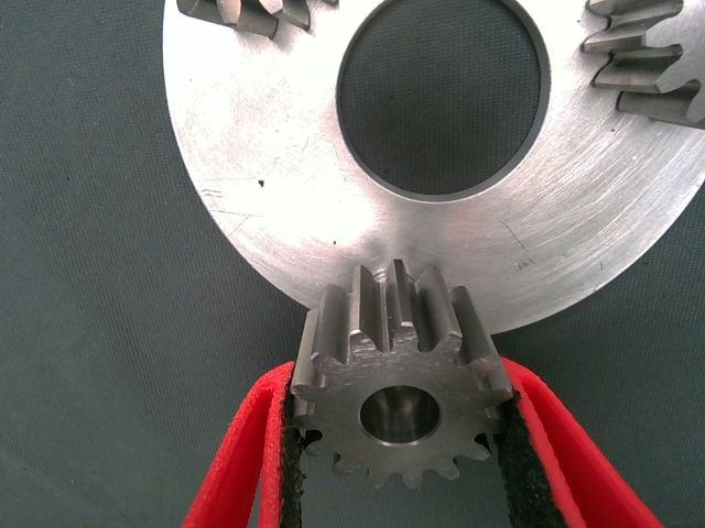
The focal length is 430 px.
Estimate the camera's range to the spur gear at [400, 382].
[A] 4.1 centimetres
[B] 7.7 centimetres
[B] 7.7 centimetres
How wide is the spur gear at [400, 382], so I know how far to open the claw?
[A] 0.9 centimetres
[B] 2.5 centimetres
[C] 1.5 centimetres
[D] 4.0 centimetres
[D] 4.0 centimetres
